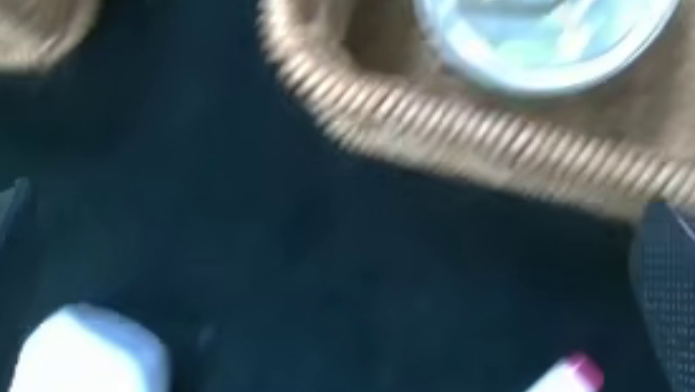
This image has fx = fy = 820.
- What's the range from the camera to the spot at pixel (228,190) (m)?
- Approximately 0.270 metres.
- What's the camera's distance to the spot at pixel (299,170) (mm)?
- About 268 millimetres.
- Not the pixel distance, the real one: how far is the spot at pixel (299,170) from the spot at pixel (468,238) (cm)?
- I get 5.8 centimetres.
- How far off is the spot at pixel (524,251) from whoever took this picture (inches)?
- I'd estimate 10.2 inches.
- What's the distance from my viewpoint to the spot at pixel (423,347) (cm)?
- About 25.9 centimetres from the camera.
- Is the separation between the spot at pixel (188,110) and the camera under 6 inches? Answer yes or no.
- no
